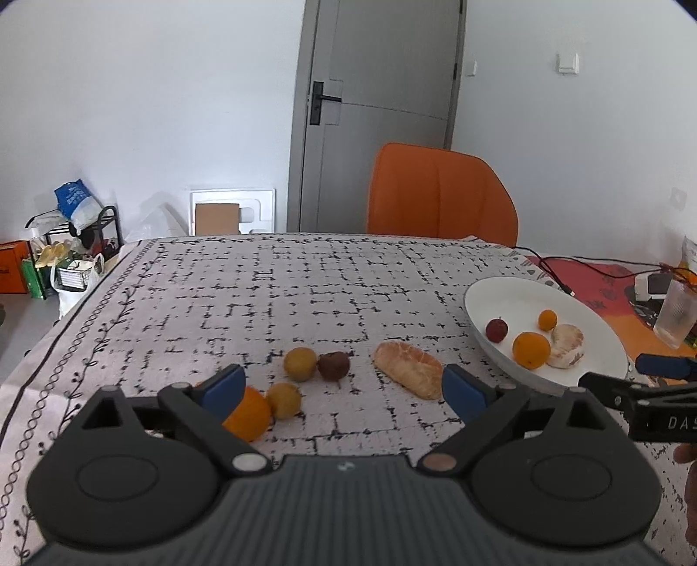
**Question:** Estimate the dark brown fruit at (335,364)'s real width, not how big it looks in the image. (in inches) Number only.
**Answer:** 1.0

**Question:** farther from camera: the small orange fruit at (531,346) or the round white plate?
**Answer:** round white plate

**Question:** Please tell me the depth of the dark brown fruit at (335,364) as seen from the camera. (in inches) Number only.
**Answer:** 9.8

